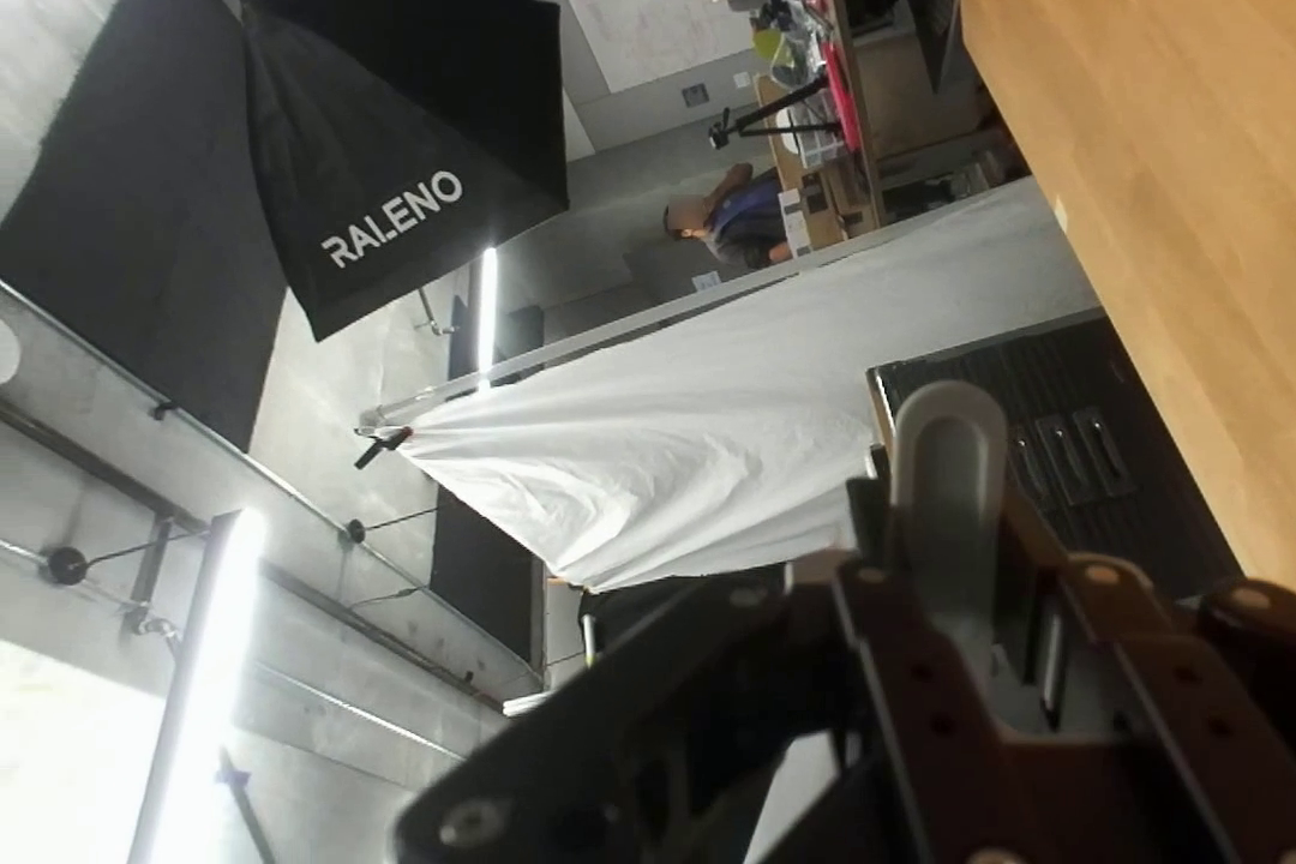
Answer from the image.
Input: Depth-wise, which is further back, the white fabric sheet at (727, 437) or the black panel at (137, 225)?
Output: black panel
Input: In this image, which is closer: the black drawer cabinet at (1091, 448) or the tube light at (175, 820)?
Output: black drawer cabinet
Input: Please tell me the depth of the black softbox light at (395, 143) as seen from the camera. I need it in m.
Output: 0.970
